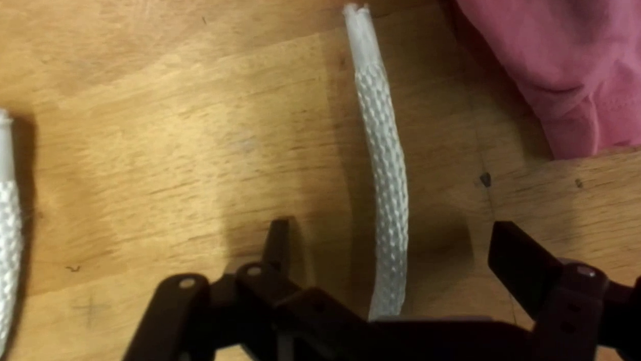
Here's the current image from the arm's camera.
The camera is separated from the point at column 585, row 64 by 14.2 cm.
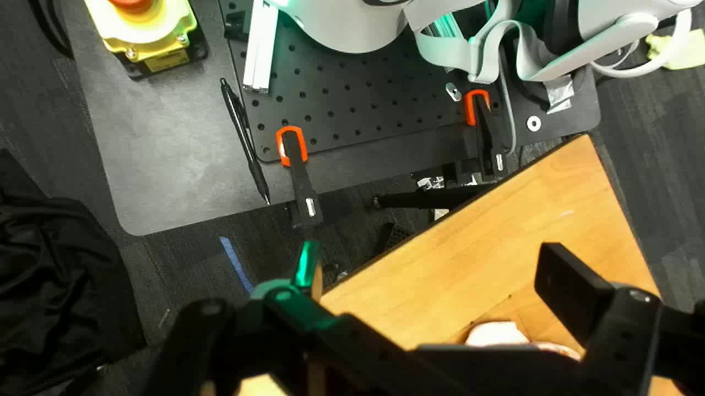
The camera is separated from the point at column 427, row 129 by 47.7 cm.
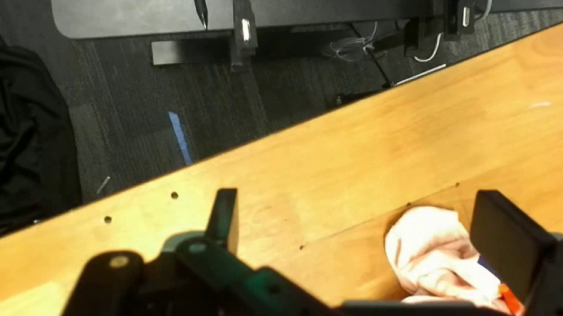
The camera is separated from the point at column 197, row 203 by 51.9 cm.
